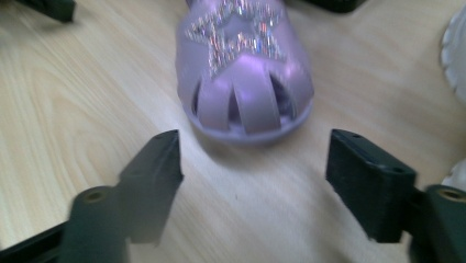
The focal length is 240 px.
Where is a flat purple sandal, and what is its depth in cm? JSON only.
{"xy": [242, 70], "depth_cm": 10.3}
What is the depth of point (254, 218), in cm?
11.0
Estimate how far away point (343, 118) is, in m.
0.13
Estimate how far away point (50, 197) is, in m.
0.12
